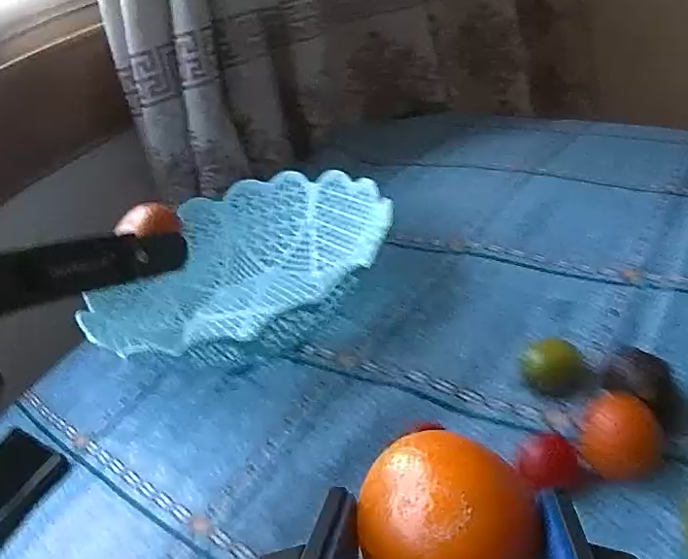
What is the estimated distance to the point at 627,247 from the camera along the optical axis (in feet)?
1.21

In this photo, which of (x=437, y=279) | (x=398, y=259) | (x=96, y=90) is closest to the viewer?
(x=437, y=279)

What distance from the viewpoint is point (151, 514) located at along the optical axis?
28.2 centimetres

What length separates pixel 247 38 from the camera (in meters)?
0.54

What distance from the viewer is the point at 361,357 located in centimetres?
34.4

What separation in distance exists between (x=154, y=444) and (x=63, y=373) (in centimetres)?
14.0

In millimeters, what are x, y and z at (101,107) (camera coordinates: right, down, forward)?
(-243, -173, 543)

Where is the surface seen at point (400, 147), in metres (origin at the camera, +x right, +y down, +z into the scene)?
(0.056, -0.138, 0.616)

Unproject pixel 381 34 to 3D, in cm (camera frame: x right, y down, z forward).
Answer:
(3.8, -31.5, 72.5)

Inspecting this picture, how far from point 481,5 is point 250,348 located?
72.1cm

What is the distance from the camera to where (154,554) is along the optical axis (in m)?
0.26

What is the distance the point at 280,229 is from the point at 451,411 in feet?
0.76

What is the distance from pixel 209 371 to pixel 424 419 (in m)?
0.15

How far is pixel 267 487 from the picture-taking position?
0.28m

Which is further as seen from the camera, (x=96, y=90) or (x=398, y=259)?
(x=96, y=90)

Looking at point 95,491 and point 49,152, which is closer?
point 95,491

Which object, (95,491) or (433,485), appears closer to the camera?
(433,485)

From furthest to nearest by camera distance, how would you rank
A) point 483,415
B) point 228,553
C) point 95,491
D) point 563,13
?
1. point 563,13
2. point 95,491
3. point 483,415
4. point 228,553

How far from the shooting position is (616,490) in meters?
0.22

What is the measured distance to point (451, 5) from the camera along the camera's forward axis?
80.7cm

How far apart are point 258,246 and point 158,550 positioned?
26.1 centimetres

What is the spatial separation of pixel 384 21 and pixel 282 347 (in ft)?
1.76

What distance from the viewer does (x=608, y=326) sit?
31.2cm
